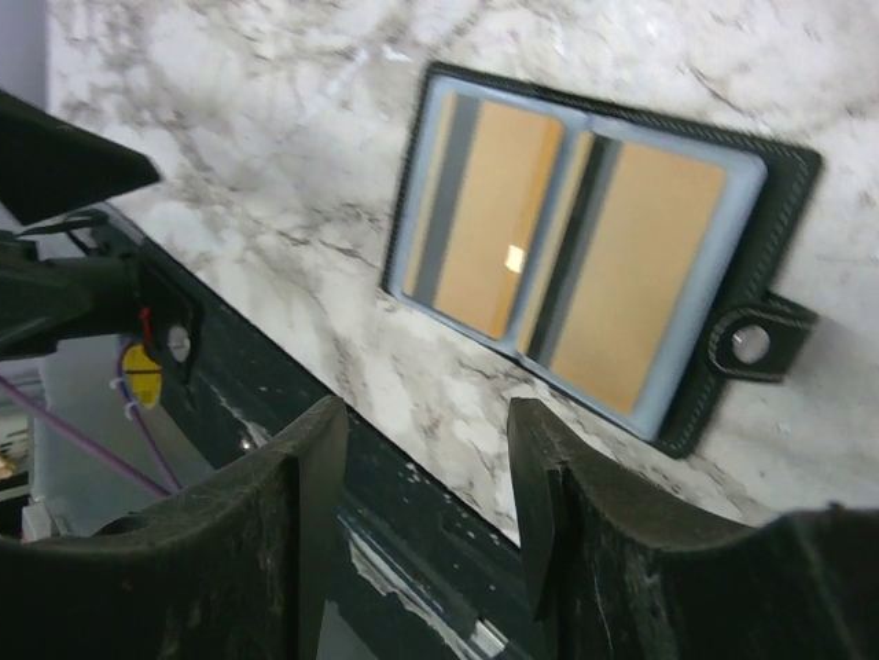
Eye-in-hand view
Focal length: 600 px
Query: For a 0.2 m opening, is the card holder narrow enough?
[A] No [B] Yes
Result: B
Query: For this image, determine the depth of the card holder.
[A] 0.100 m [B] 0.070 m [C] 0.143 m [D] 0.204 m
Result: D
